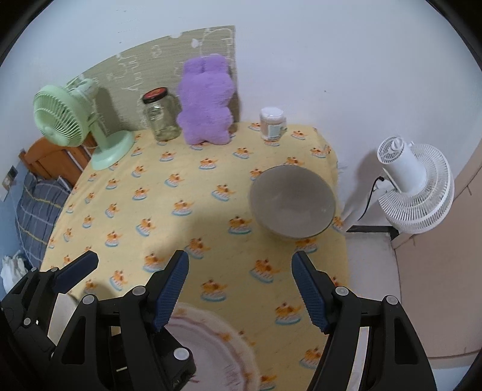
Grasp planning: width of the grey bowl at (294, 204)? 12.6 centimeters
I want to know how far the grey bowl at (294, 204) is from the camera. 27.1 centimeters
